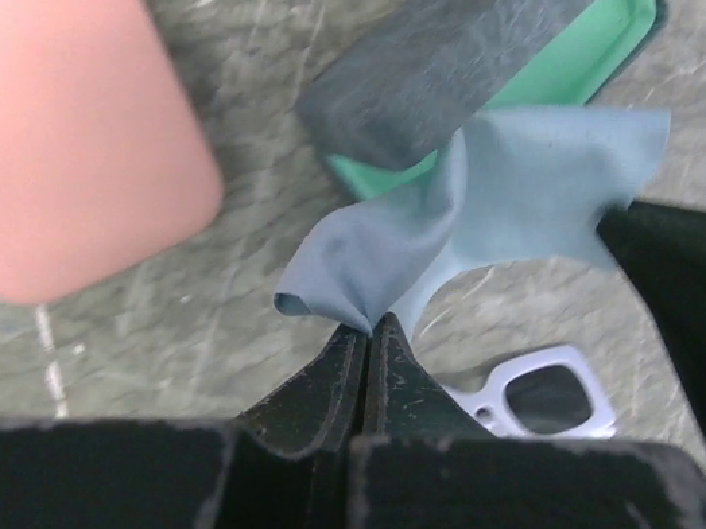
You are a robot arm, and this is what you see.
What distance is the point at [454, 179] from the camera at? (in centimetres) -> I'd estimate 14.6 centimetres.
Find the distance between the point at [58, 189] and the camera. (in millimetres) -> The point at [58, 189] sits about 154 millimetres away.
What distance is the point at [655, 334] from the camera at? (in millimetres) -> Roughly 326 millimetres.
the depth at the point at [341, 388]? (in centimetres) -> Approximately 9.4 centimetres.
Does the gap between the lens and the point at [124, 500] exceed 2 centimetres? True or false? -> true
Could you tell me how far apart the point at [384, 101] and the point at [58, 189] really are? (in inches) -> 3.5 inches
